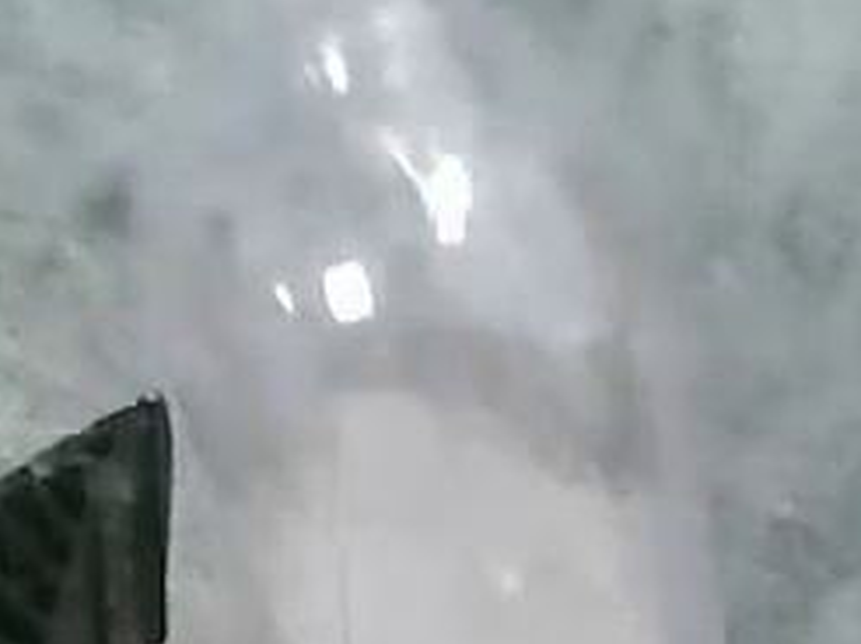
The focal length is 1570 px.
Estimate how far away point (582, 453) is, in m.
0.163
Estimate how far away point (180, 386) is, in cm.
15.8
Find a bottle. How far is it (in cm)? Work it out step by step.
Pixel: (425, 386)
Edges: (200, 507), (679, 402)
Apparent span = √((679 - 200)² + (507 - 402)²) = 490 px
Physical span ≈ 5.0 cm
Distance = focal length × physical span / apparent span = 1570 × 5.0 / 490 = 16.0 cm
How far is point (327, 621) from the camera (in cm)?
16.9
